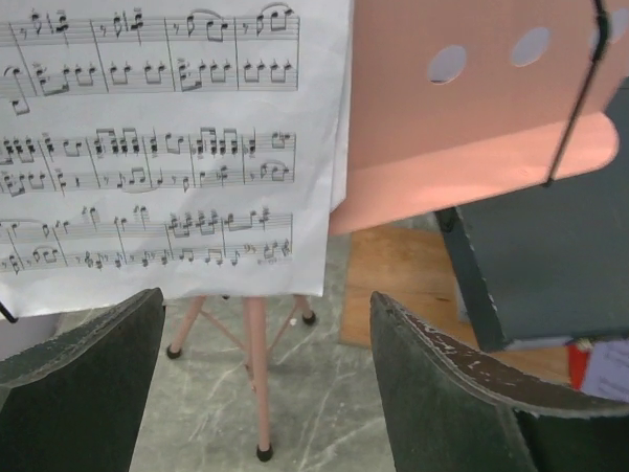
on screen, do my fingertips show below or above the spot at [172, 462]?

above

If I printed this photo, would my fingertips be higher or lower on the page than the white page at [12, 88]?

lower

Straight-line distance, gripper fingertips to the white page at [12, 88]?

107 millimeters

